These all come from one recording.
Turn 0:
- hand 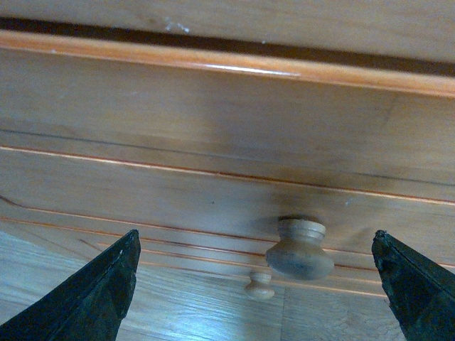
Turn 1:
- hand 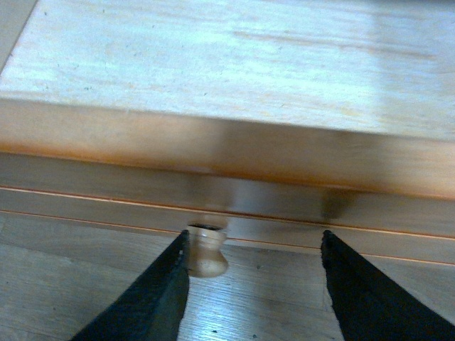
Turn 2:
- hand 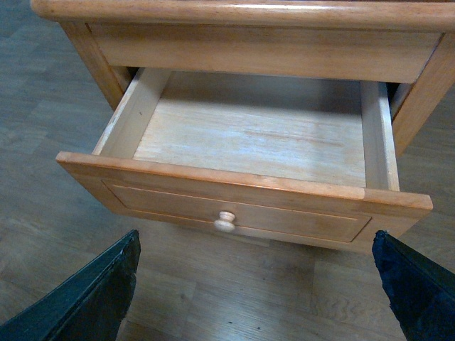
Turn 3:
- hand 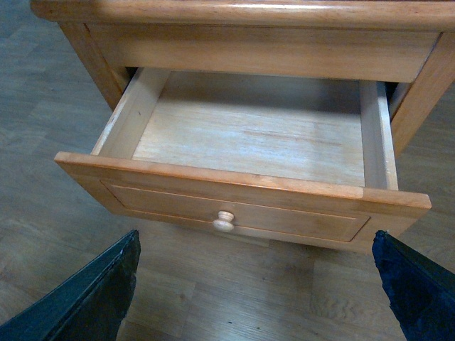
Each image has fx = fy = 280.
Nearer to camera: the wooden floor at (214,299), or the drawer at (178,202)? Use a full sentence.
Between the wooden floor at (214,299) and the drawer at (178,202), the one closer to the camera is the drawer.
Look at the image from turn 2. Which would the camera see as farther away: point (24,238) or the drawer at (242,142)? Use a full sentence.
Comparing how far point (24,238) and the drawer at (242,142) are from the camera, the farther is point (24,238).
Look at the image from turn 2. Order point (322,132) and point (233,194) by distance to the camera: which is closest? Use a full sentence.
From the camera's viewpoint, the closer of point (322,132) and point (233,194) is point (233,194).
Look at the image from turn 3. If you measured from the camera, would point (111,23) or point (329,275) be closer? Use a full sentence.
Looking at point (111,23) and point (329,275), what sits nearer the lens is point (111,23).
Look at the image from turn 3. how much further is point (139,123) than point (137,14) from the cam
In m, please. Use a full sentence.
Relative to point (137,14), point (139,123) is further back by 0.145 metres.
